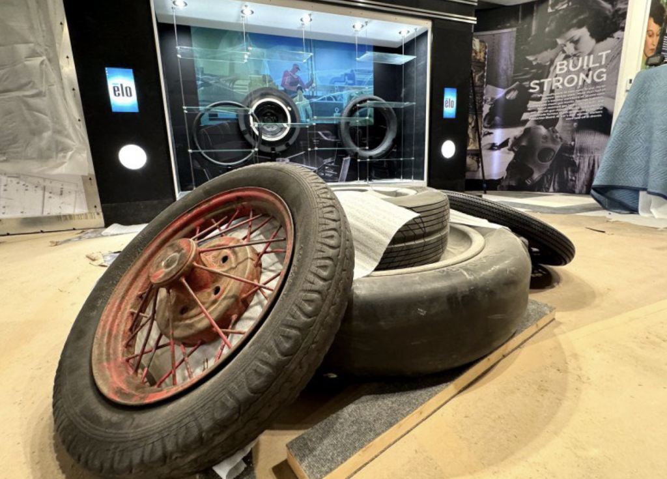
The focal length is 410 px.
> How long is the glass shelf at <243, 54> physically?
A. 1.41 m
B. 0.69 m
A
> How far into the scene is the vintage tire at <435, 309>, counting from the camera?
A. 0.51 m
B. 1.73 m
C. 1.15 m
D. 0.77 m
C
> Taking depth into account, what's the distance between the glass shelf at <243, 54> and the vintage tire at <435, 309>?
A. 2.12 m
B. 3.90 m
B
